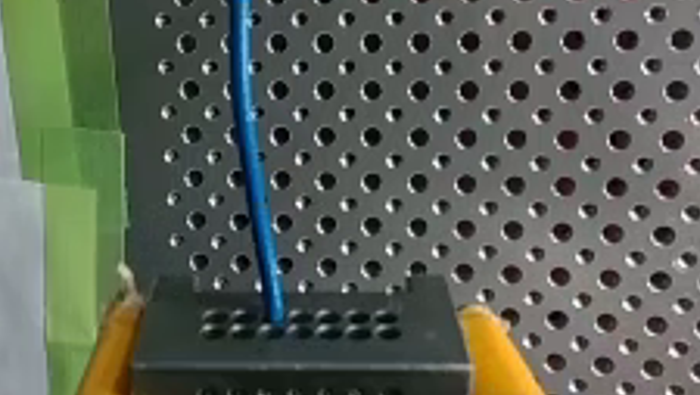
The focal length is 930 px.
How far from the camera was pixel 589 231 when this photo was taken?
0.40 m

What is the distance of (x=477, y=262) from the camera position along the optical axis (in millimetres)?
413

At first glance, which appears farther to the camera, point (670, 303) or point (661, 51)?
point (670, 303)

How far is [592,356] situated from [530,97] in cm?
11.8

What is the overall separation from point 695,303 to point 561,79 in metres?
0.11

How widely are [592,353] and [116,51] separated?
0.25 m

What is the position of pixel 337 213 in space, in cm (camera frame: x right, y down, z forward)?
(-0.6, 0.7, 41.4)

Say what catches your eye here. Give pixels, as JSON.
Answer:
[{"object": "black rectangular connector", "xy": [300, 343]}, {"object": "thin blue cable", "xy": [247, 85]}]

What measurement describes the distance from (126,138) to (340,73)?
10.2 centimetres

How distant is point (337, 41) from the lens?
0.39m

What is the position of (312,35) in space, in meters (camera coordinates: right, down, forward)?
(-0.016, -0.068, 0.394)

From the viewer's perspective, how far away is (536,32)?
0.38m

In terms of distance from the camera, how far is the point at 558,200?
1.315ft

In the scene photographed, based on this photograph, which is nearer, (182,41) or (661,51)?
(661,51)

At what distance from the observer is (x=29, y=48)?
41.0 cm

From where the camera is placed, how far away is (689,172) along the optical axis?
0.39 meters

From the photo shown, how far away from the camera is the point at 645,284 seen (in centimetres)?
40.6
